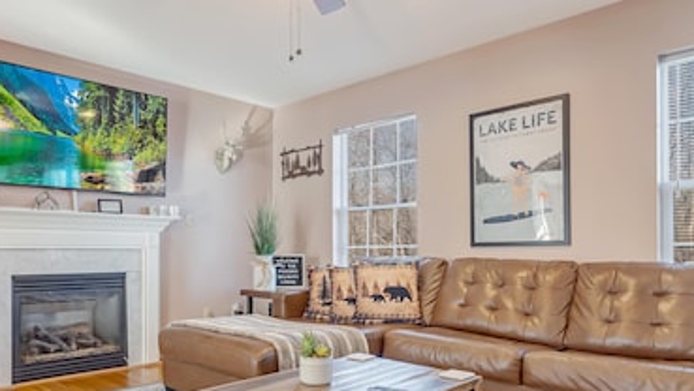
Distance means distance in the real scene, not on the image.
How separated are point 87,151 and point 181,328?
181 centimetres

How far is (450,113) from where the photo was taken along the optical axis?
4180mm

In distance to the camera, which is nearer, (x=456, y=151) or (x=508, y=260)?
(x=508, y=260)

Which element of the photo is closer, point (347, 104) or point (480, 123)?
point (480, 123)

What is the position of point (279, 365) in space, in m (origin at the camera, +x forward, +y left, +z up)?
(2.58, 0.35, -0.87)

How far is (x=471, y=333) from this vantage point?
3.28 metres

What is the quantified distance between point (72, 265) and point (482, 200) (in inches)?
123

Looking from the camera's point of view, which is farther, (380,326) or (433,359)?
(380,326)

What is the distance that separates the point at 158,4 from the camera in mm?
3178

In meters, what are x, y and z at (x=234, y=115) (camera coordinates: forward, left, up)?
(5.16, 1.13, 0.77)

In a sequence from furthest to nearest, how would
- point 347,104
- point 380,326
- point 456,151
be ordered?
point 347,104 > point 456,151 > point 380,326

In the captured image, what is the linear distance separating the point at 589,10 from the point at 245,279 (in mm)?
3539

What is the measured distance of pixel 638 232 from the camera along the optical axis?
3.29m

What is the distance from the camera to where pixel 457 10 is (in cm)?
346

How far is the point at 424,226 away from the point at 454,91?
3.45ft

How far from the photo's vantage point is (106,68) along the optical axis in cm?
418

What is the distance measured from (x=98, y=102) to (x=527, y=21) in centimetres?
317

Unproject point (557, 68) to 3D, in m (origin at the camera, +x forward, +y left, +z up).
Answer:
(3.67, -1.35, 0.81)

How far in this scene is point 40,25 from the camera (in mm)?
3377

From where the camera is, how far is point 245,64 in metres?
4.23

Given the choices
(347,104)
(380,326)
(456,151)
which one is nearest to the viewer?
(380,326)

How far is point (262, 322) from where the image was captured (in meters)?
3.24

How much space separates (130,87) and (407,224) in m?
2.59
